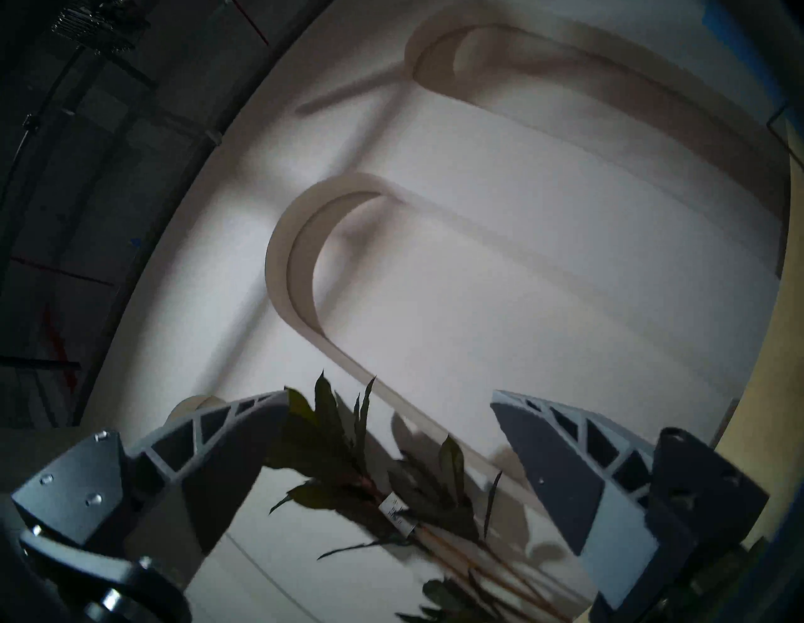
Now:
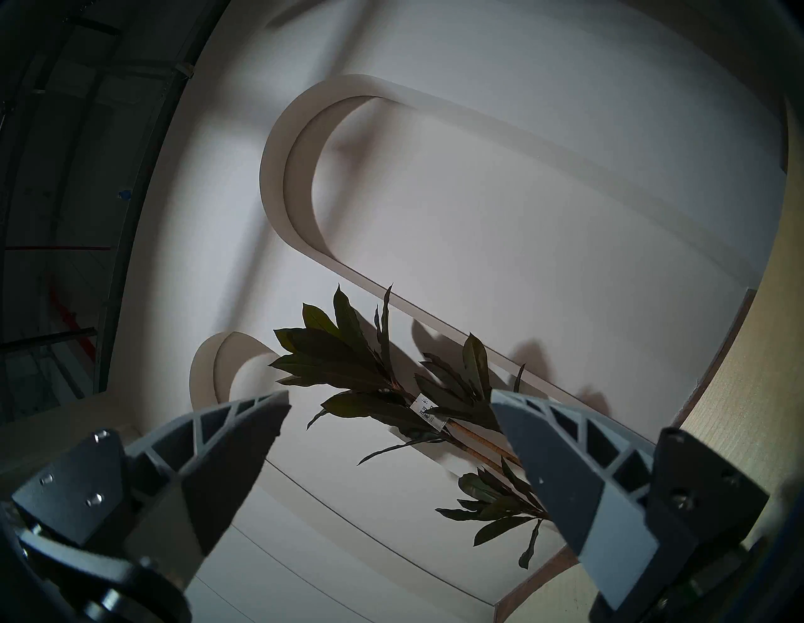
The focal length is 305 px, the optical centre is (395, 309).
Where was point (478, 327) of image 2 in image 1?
[459, 424]
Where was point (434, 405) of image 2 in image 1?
[404, 506]
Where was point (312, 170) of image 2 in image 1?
[317, 253]
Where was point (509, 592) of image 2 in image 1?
out of view
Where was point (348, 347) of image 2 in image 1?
[322, 435]
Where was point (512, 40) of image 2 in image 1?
[512, 156]
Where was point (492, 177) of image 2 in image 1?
[483, 280]
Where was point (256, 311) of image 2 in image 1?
[239, 381]
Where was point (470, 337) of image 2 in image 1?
[448, 439]
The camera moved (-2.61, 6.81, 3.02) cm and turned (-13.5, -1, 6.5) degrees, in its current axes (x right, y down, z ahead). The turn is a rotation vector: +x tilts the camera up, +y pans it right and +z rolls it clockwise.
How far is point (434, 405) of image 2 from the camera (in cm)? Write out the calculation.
Match in image 1: (404, 506)
Lens distortion: too large to triangulate
Depth ≈ 101.8 cm
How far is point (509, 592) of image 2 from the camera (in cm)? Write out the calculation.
Match in image 1: out of view, so can't triangulate
Depth ≈ 140.0 cm
